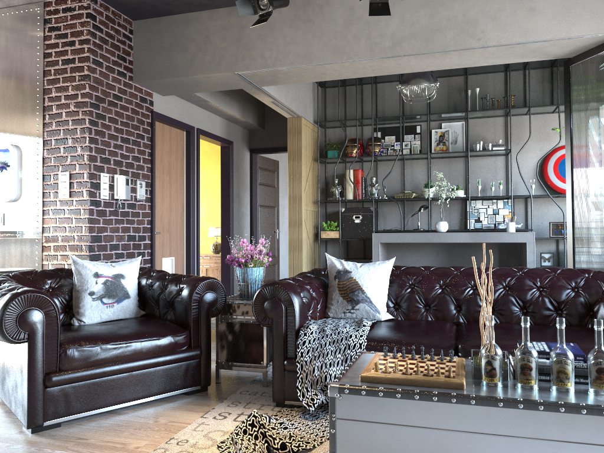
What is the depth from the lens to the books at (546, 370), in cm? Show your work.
Edge pixels: (511, 368), (587, 369)
True span across the line of sight ≈ 34.1 cm
Apparent span = √((587 − 511)² + (369 − 368)²) = 76 px
Focal length ≈ 520 px
Depth = focal length × true span ÷ apparent span = 520 × 34.1 ÷ 76 = 233.3 cm
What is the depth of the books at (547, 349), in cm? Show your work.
Edge pixels: (517, 346), (583, 352)
True span across the line of sight ≈ 29.5 cm
Apparent span = √((583 − 517)² + (352 − 346)²) = 66 px
Depth = focal length × true span ÷ apparent span = 520 × 29.5 ÷ 66 = 232.4 cm
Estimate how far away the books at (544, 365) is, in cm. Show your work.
Edge pixels: (510, 363), (587, 371)
True span across the line of sight ≈ 34.3 cm
Apparent span = √((587 − 510)² + (371 − 363)²) = 77 px
Depth = focal length × true span ÷ apparent span = 520 × 34.3 ÷ 77 = 231.6 cm
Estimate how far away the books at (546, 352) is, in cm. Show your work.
Edge pixels: (531, 342), (586, 367)
True span across the line of sight ≈ 26.8 cm
Apparent span = √((586 − 531)² + (367 − 342)²) = 60 px
Depth = focal length × true span ÷ apparent span = 520 × 26.8 ÷ 60 = 232.3 cm
